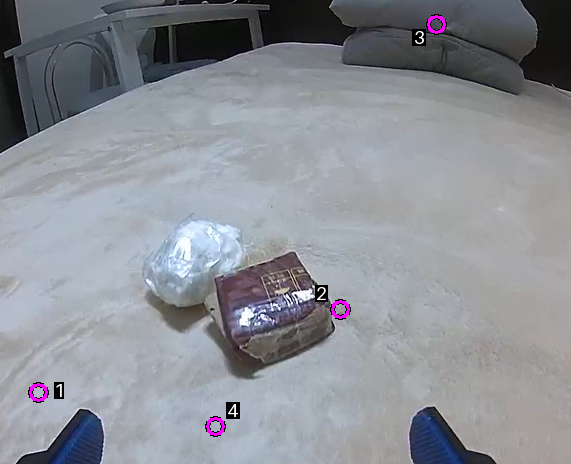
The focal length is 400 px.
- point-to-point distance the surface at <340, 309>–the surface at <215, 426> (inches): 4
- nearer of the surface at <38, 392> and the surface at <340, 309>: surface at <38, 392>
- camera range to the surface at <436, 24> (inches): 43
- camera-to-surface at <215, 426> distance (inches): 6
